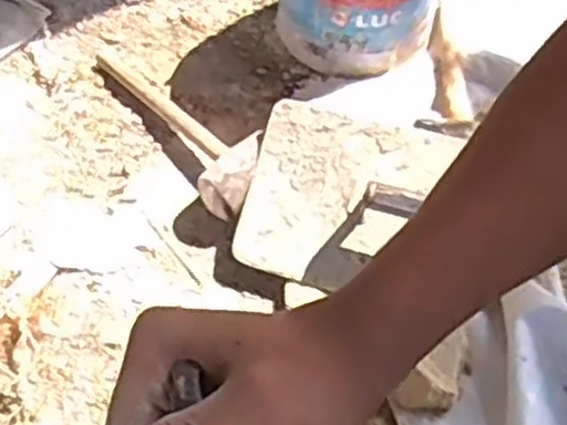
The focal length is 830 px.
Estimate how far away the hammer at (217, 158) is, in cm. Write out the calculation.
Opposite edges: (95, 60), (261, 144)
Real size parallel to the image plane ≈ 20.0 cm
Apparent size = √((261 − 95)² + (144 − 60)²) = 186 px
Depth = focal length × real size / apparent size = 830 × 20.0 / 186 = 89.2 cm
